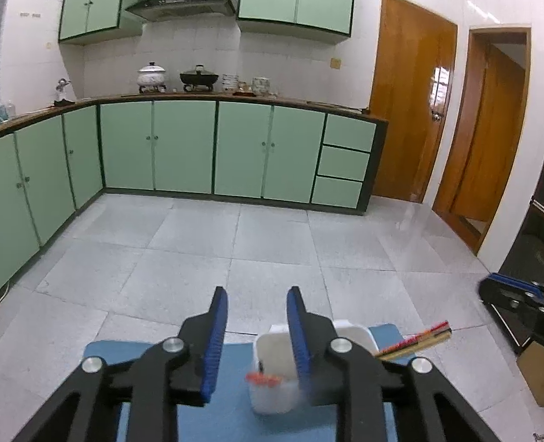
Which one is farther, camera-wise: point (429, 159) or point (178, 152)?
point (429, 159)
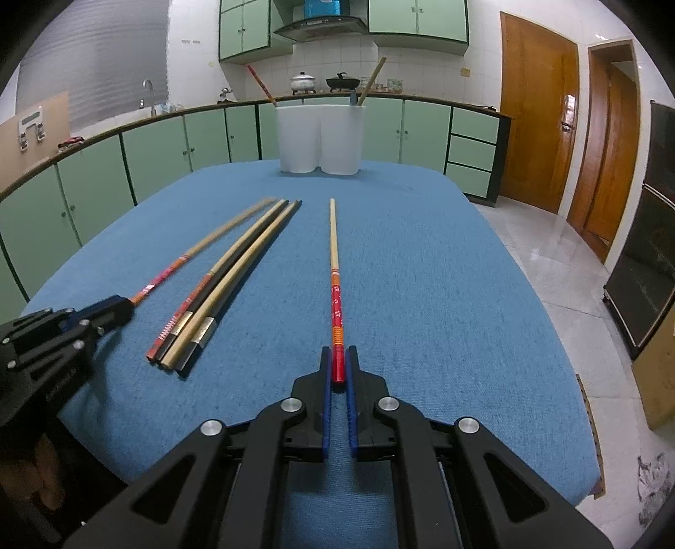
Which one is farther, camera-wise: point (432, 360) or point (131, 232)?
point (131, 232)
